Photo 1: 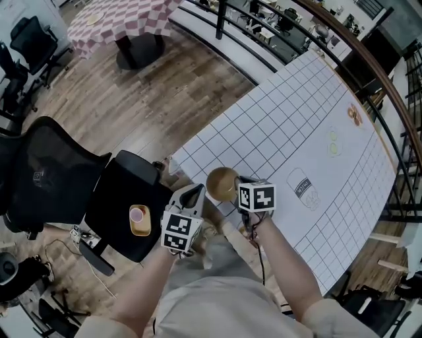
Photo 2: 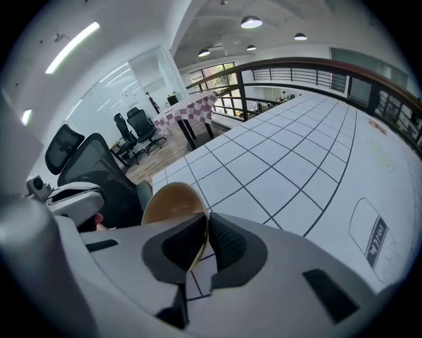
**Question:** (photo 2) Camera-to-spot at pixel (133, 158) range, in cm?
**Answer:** 255

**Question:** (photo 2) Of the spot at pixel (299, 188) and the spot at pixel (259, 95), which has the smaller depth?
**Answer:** spot at pixel (299, 188)

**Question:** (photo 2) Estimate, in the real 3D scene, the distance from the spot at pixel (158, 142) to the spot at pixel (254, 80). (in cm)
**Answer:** 714

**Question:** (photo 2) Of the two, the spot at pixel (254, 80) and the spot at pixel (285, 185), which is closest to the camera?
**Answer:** spot at pixel (285, 185)

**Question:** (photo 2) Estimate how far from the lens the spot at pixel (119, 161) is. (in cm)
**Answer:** 238

